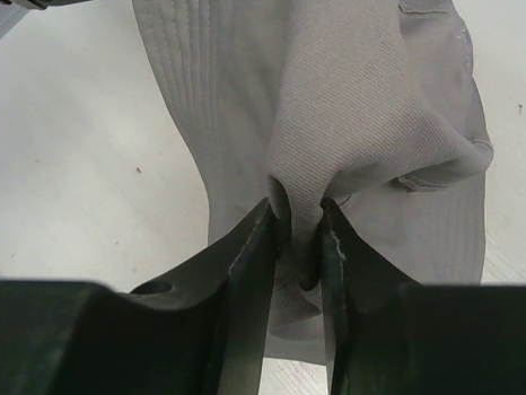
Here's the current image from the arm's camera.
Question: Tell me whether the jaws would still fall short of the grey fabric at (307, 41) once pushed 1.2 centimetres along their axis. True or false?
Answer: true

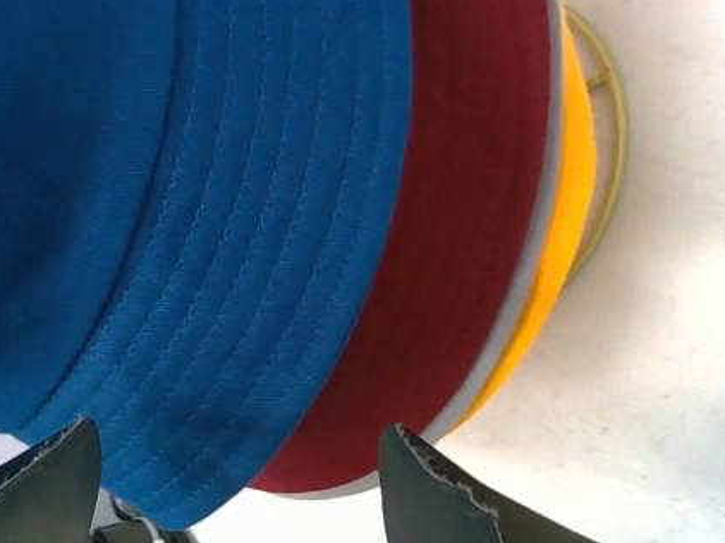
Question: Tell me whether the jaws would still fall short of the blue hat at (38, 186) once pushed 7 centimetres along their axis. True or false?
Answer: false

